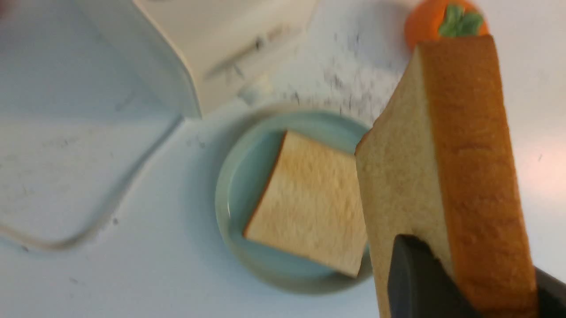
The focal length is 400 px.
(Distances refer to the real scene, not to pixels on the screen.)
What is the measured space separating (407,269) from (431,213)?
1.5cm

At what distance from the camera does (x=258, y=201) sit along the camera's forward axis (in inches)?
13.54

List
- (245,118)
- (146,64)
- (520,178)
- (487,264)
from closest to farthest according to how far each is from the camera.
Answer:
1. (487,264)
2. (146,64)
3. (245,118)
4. (520,178)

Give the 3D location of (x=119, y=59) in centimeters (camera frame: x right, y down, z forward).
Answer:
(-14.3, -9.0, 34.5)

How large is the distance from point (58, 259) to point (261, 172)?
17.7cm

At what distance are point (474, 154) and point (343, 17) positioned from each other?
37.3 cm

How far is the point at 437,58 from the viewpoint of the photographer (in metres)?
0.090

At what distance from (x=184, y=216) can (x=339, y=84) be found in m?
0.209

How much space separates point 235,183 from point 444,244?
27.0cm

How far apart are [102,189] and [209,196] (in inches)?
3.40

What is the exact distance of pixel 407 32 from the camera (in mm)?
392

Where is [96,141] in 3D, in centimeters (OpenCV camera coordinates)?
(-15.8, -1.9, 33.4)

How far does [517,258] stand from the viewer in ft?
0.276

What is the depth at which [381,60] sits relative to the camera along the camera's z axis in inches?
17.08

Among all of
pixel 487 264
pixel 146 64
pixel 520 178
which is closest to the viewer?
pixel 487 264

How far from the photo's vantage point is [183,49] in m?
0.214

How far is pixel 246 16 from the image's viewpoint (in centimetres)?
22.8

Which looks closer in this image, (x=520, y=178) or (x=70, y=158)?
(x=70, y=158)

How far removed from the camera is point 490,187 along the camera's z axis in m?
0.086

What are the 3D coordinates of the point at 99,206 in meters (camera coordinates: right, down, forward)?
(-0.153, 0.035, 0.329)

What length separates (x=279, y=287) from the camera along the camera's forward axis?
1.115 feet

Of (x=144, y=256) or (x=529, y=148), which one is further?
(x=529, y=148)

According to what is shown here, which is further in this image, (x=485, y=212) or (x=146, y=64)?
(x=146, y=64)
